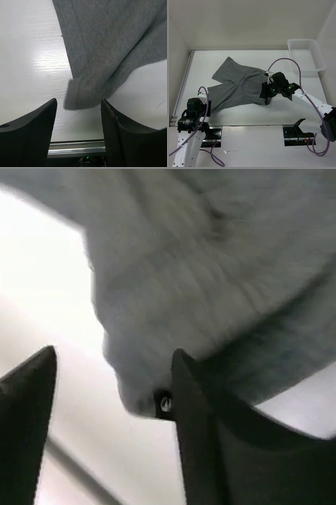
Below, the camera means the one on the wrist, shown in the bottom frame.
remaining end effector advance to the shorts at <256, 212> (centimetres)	10.3
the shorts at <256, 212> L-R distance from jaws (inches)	right 3.0
